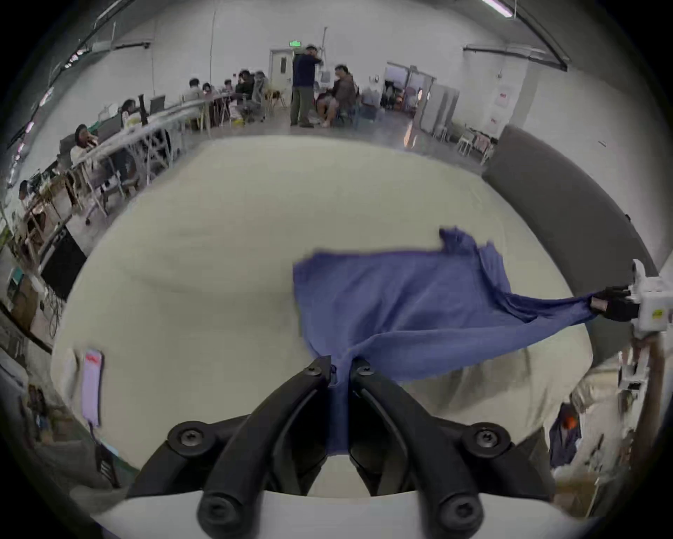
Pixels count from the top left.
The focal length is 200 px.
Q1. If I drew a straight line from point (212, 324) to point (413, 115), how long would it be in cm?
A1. 845

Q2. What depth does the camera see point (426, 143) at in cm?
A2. 386

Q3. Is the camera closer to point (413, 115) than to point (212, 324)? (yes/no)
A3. no

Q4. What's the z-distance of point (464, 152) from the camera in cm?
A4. 434

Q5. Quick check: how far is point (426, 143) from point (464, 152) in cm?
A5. 168

